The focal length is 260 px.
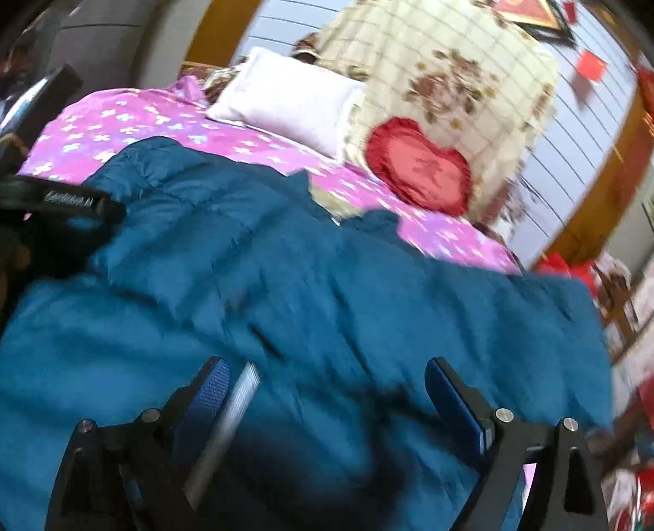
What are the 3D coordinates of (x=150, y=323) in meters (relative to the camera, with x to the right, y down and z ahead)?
(-0.107, 0.032, 0.131)

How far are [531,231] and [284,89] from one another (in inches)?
47.56

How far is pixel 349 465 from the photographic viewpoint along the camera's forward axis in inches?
4.58

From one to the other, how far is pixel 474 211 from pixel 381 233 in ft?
2.450

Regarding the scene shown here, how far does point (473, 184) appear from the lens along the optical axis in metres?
0.898

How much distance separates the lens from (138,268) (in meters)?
0.143

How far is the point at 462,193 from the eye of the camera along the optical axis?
920 millimetres

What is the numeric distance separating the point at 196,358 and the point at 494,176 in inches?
41.29

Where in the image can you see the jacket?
[278,275]

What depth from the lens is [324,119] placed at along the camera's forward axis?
0.707m

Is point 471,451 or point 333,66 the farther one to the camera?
point 333,66

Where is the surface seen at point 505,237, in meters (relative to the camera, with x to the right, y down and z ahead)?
(0.805, -0.144, 0.998)

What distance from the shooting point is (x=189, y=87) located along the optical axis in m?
0.644

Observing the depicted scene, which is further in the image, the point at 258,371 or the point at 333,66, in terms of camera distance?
the point at 333,66

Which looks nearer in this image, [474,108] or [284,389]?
[284,389]

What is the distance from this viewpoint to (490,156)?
819mm

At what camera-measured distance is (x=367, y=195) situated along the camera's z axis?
596 mm

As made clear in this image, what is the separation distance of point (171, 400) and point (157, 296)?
0.090 meters
